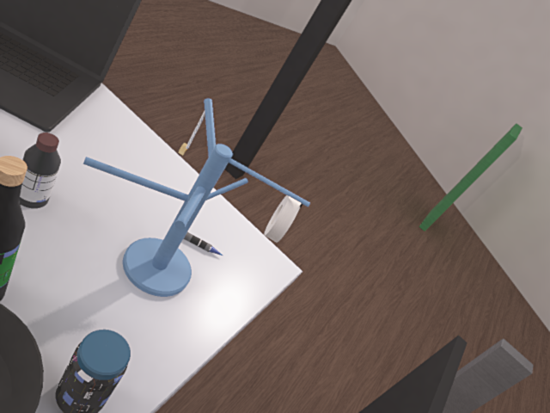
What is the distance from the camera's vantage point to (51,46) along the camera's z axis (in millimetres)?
1094

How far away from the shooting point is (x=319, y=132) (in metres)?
3.32

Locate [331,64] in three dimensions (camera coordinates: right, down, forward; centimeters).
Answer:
(48.5, -122.5, 435.8)

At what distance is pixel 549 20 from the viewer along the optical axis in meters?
3.14

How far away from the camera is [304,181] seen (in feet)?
9.19

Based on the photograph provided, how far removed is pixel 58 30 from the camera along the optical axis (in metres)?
1.09

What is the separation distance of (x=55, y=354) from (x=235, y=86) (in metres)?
2.69

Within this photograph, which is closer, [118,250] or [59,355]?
[59,355]

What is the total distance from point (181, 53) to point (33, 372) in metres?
2.80

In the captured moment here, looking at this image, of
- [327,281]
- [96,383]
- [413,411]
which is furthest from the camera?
[327,281]

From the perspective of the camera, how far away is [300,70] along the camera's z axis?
2128 mm

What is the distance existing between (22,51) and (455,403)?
1.69 m

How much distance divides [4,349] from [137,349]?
0.17 metres

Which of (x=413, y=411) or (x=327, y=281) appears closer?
(x=413, y=411)

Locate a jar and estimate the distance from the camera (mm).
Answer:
(93, 372), 557 mm

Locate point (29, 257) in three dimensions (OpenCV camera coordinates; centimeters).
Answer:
(-36.1, 7.5, 74.5)

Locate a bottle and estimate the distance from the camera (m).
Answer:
(40, 171), 0.759 m

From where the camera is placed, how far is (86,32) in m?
1.09

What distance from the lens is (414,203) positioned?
10.778ft
